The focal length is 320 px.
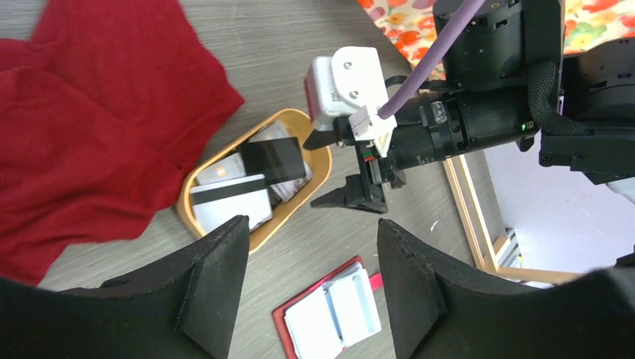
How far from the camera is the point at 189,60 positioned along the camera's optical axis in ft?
1.135

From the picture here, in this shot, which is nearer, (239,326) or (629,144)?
(629,144)

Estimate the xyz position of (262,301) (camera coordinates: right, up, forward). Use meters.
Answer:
(-0.064, -0.141, 0.379)

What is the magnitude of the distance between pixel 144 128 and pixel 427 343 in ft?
1.036

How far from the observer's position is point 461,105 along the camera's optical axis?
23.7 cm

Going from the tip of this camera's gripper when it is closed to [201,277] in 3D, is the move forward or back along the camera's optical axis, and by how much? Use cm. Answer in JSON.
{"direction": "back", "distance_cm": 6.3}

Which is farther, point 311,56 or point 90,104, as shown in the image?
point 311,56

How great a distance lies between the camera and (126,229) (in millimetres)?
283

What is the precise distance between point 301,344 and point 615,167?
35.3 centimetres

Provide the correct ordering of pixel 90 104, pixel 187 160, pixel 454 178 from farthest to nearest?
pixel 454 178
pixel 187 160
pixel 90 104

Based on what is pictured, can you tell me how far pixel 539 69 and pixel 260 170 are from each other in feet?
0.912

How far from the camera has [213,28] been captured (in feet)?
1.240

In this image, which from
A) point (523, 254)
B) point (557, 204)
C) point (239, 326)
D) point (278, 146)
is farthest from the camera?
point (523, 254)

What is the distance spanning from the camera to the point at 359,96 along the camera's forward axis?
190mm

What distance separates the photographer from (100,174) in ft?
0.904

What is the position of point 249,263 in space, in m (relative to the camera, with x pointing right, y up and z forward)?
(-0.078, -0.095, 0.375)

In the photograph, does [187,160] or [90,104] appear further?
[187,160]

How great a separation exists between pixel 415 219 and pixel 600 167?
1.285 ft

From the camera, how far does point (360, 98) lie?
7.47 inches

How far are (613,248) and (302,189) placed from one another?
0.723 m

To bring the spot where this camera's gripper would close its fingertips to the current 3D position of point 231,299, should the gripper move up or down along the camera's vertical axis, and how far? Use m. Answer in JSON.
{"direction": "down", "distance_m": 0.025}

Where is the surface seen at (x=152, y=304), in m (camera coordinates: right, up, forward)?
(-0.031, -0.023, 0.061)

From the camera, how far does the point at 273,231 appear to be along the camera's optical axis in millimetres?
349

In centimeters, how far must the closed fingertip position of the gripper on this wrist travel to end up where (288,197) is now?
25.2

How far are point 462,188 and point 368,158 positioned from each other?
0.486 meters

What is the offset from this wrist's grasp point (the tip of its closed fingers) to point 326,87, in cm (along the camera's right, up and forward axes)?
(0.8, 7.4, 4.4)

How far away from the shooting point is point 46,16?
10.81 inches
